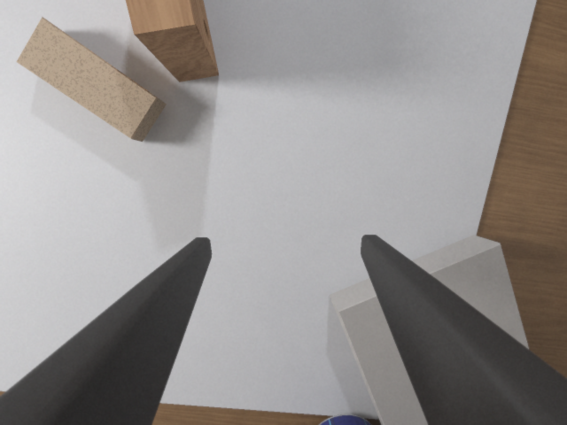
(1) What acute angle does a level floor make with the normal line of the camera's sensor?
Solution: About 81°.
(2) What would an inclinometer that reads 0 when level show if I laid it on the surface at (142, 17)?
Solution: About 0°.
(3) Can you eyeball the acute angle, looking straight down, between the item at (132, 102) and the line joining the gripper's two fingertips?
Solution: About 36°.
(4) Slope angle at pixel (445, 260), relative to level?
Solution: About 89°.
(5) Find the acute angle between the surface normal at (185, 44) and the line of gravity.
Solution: About 90°.
